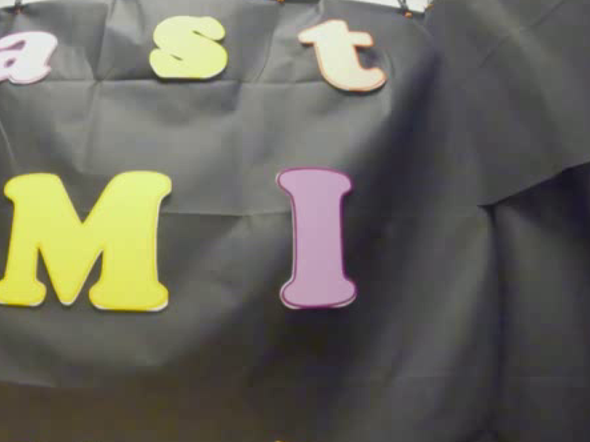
the surface at (107, 436) observed depth (cm): 62
further back: the surface at (430, 145) or the surface at (215, 168): surface at (430, 145)
camera range to the surface at (8, 181) (cm): 75
